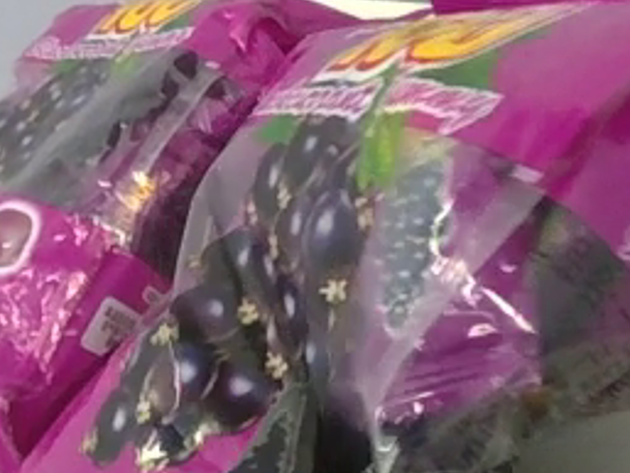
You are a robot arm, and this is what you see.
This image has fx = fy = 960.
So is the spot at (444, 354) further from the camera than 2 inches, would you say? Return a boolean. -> true
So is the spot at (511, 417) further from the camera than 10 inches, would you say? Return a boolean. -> false
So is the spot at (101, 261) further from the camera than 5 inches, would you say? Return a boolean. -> true
